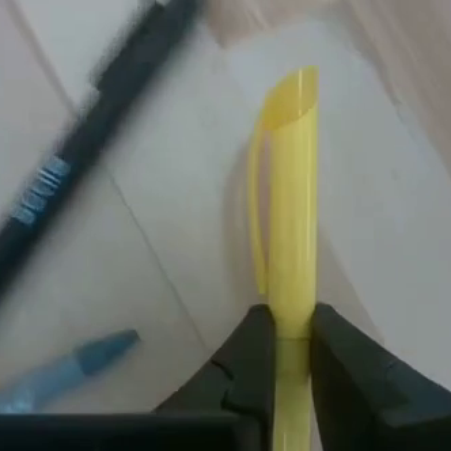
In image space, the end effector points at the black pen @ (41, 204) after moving up.
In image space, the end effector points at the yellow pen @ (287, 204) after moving up.
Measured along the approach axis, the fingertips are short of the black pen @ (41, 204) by 10 millimeters.
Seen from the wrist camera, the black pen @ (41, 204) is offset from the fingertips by 61 millimeters to the left.
